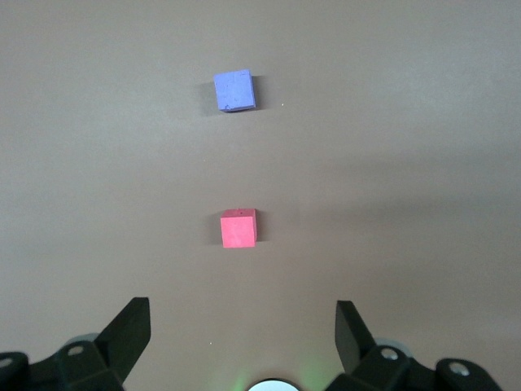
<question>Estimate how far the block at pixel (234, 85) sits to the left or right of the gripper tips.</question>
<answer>1.5 inches left</answer>
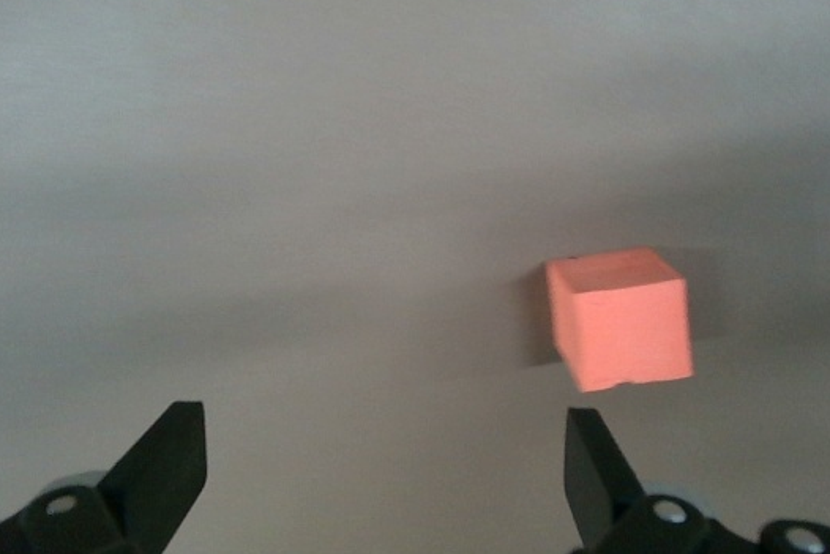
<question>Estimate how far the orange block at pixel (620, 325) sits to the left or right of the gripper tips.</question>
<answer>4.5 inches right</answer>
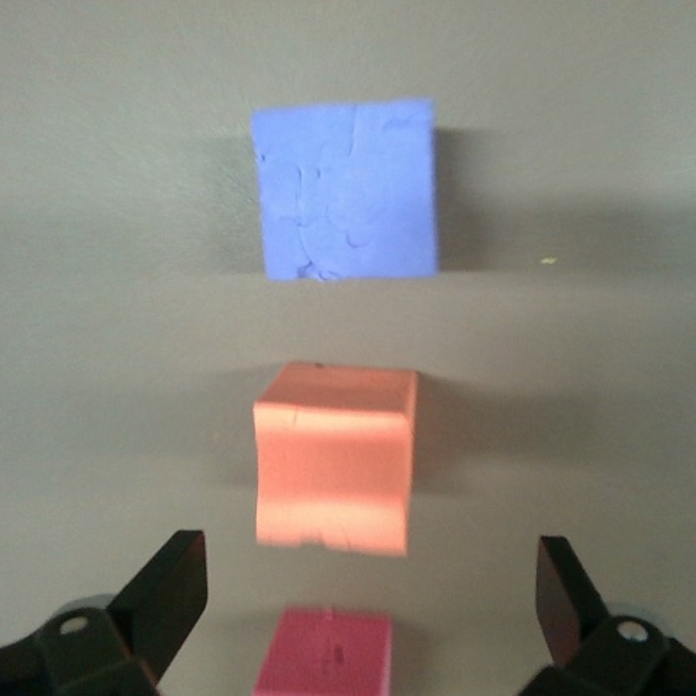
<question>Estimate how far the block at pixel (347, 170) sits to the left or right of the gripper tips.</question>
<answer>0.4 inches left</answer>
